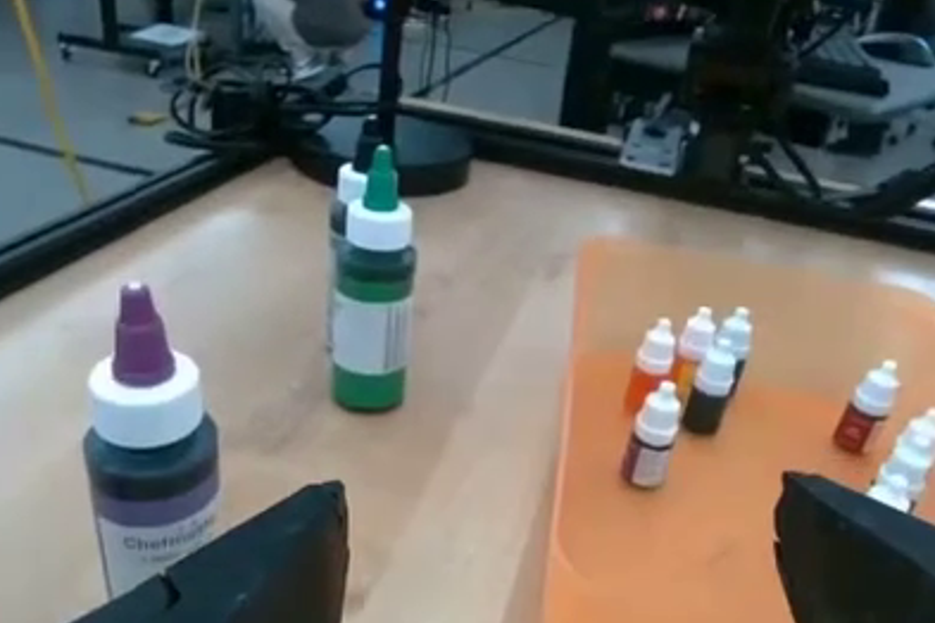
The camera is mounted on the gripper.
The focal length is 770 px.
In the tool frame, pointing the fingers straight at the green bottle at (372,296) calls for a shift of 59 millimetres to the left and 31 millimetres down.
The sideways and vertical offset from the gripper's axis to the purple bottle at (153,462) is 98 millimetres to the left and 39 millimetres down.
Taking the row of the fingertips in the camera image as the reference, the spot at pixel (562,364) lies above it.
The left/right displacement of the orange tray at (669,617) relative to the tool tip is 39 millimetres to the right.
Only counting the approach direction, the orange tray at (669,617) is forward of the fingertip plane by 73 millimetres.
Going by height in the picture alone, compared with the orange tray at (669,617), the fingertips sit higher.
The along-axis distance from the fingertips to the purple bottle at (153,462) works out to 86 millimetres.
